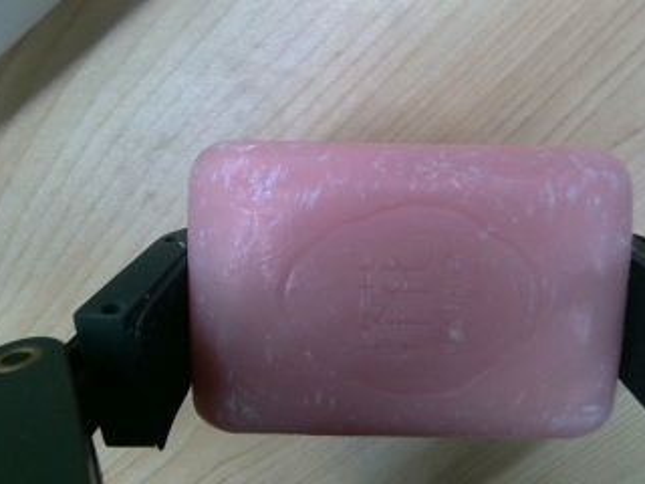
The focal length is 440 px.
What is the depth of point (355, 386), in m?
0.073
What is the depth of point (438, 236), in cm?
6.9
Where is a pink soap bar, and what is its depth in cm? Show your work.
Pixel: (408, 267)
Edges: (191, 287), (624, 293)
Span in pixels = sqrt((624 - 191)^2 + (293 - 287)^2) = 433 px
True span ≈ 7.2 cm
Distance from the camera = focal length * true span / span in pixels = 440 * 7.2 / 433 = 7.3 cm
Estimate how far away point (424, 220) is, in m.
0.069
